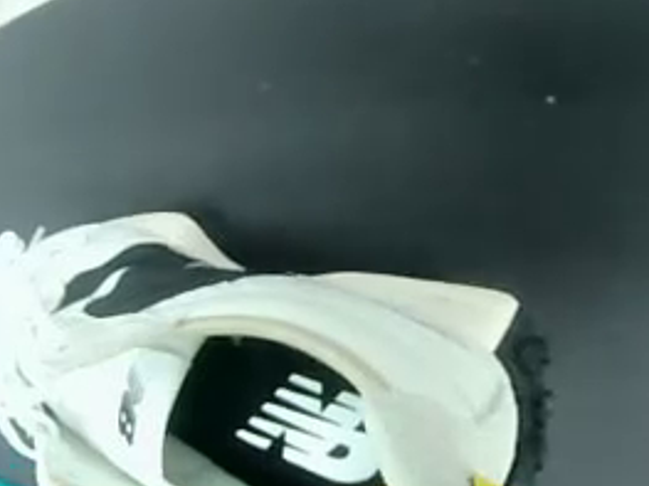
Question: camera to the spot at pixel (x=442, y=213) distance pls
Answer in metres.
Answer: Around 0.222 metres

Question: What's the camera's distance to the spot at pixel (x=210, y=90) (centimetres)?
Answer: Around 26.5 centimetres

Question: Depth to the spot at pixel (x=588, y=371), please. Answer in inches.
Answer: Around 7.9 inches

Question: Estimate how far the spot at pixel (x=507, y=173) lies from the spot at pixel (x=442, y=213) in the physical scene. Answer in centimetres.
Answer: Around 3.3 centimetres

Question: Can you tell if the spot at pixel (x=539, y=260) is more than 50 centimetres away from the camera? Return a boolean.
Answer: False

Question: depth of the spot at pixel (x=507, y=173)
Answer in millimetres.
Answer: Around 210 millimetres

